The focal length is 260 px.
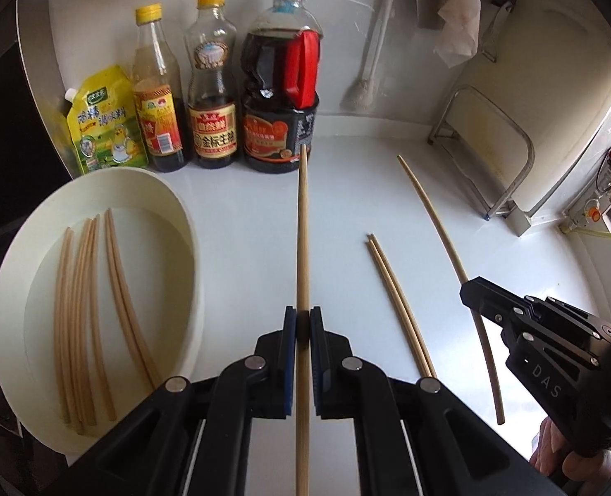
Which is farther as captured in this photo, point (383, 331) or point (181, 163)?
point (181, 163)

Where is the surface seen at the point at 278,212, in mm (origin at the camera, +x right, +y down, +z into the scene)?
(-33, -43, 309)

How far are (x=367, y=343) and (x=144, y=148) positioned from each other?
401 millimetres

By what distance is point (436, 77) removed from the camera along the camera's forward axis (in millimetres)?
345

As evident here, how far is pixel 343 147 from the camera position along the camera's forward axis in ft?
1.323

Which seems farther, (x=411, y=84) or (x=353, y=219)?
(x=411, y=84)

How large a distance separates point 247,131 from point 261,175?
0.219 ft

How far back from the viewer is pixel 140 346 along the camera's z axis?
177mm

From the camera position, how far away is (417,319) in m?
0.254

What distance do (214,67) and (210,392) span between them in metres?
0.297

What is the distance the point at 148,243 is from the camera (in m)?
0.234

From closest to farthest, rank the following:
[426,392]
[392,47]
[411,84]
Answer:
1. [426,392]
2. [392,47]
3. [411,84]

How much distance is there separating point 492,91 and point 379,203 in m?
0.306

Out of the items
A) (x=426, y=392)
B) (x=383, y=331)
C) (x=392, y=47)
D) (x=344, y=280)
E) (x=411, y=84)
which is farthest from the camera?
(x=411, y=84)

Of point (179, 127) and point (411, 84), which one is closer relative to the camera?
point (179, 127)

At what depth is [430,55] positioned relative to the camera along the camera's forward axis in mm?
303

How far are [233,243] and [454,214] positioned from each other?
334mm

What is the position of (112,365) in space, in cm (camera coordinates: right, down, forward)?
(-17.6, 10.7, 16.2)

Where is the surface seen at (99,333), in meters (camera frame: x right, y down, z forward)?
(-0.198, 0.082, 0.173)

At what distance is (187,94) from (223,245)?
0.717 feet

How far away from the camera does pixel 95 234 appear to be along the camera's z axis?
22.3cm

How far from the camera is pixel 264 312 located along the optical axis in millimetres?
240

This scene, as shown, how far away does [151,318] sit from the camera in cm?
19.5
